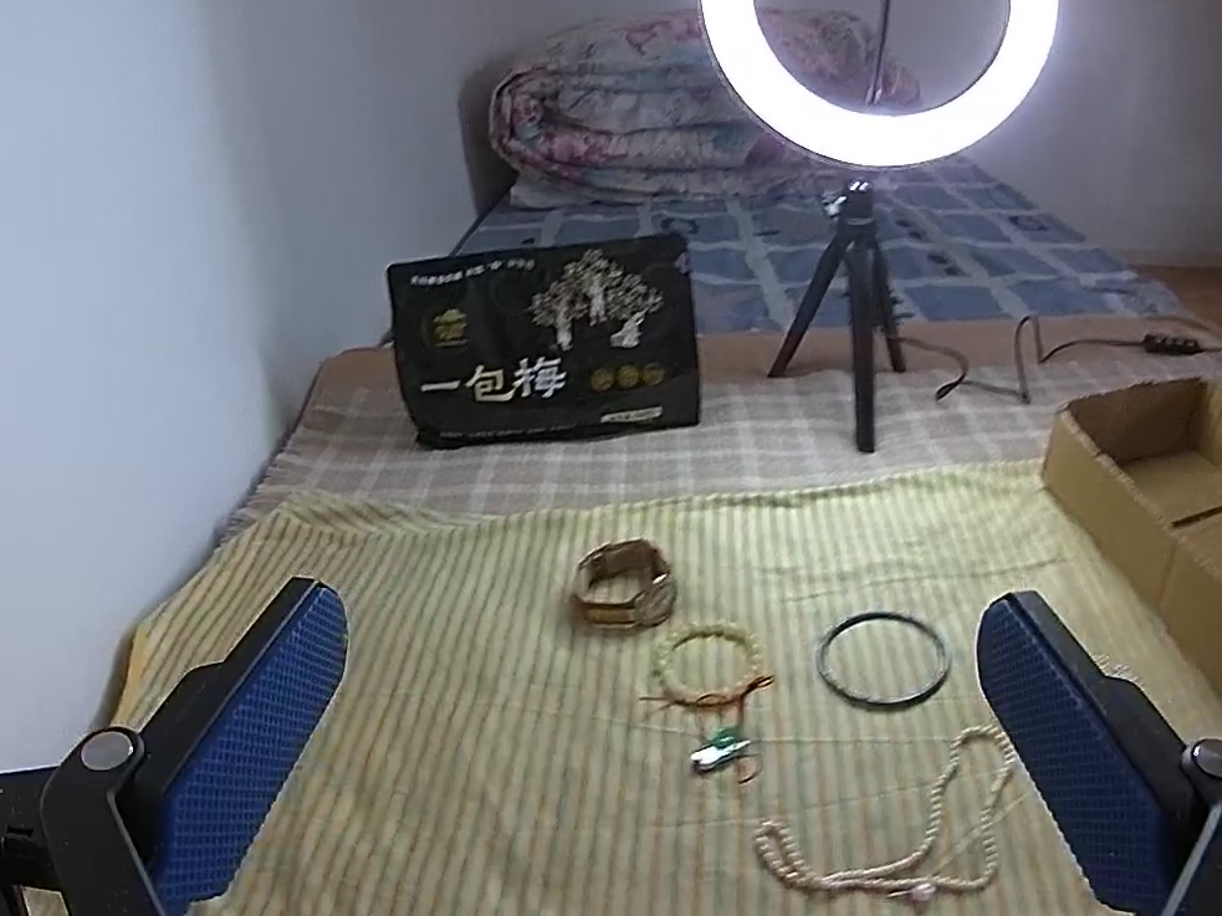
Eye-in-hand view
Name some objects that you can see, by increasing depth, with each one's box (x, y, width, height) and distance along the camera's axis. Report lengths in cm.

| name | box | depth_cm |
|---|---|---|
| pearl necklace | [753, 723, 264, 186] | 28.5 |
| gold wristwatch | [571, 539, 105, 90] | 41.9 |
| black snack bag | [388, 235, 312, 212] | 58.9 |
| floral quilt | [489, 10, 430, 198] | 123.8 |

